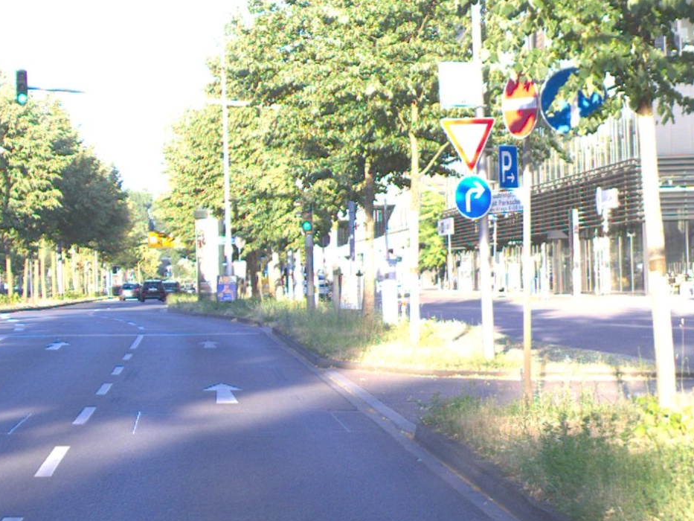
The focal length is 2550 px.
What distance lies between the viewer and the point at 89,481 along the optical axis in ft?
59.2

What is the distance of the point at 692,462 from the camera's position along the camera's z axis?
15.0m

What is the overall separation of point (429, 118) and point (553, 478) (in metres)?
24.2

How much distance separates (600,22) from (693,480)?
568 cm

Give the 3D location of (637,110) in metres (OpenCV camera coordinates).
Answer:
(2.11, -1.08, 18.52)

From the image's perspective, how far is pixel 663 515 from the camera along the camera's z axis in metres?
12.8

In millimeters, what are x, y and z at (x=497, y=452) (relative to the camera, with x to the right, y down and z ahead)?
(1100, 1392, 18626)

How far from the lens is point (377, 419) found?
2535cm

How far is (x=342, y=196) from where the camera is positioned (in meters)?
56.9

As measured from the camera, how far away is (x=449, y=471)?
62.1ft

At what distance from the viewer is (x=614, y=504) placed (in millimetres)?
13290

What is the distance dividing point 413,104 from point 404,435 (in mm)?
15954

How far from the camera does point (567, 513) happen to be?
560 inches

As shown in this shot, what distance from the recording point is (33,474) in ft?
61.3

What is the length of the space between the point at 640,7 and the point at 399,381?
12.8 meters

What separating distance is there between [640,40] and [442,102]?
21.1 m

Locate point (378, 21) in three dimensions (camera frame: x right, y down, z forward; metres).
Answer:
(0.50, -3.64, 39.31)
